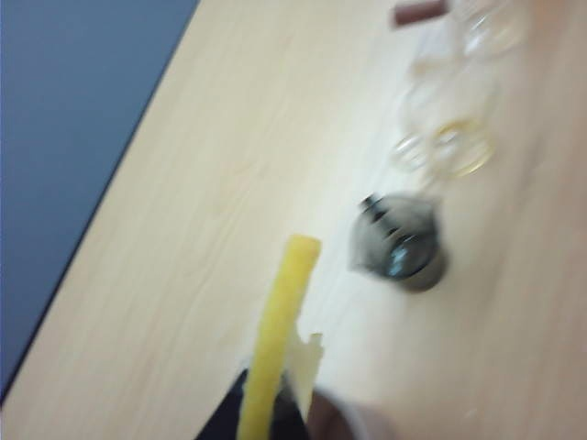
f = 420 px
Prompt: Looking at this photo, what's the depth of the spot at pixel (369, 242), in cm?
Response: 29.2 cm

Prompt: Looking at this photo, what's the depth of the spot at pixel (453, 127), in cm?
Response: 34.7 cm

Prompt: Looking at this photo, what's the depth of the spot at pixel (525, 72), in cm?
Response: 33.6 cm

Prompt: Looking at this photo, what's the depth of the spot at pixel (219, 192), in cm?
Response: 44.7 cm

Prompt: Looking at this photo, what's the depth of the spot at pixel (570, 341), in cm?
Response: 26.2 cm

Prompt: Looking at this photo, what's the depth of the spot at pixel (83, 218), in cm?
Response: 52.4 cm

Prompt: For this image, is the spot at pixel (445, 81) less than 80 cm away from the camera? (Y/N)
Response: Y

